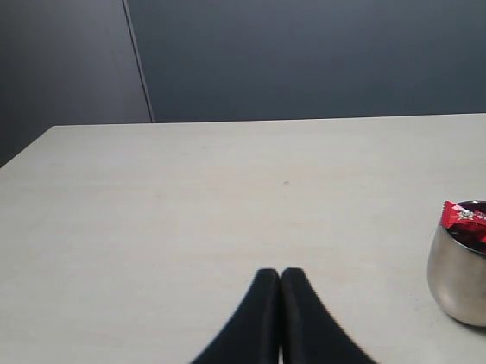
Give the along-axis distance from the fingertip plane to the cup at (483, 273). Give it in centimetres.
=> The cup at (483, 273) lies ahead of the gripper tips, along the gripper axis, by 15.9 centimetres.
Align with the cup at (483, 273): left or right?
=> From the hand's current position, the cup at (483, 273) is to the right.
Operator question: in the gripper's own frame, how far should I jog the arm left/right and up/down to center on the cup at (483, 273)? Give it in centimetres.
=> Aligning the claw with the cup at (483, 273) in the end effector's frame takes 14.4 centimetres to the right and 8.9 centimetres down.
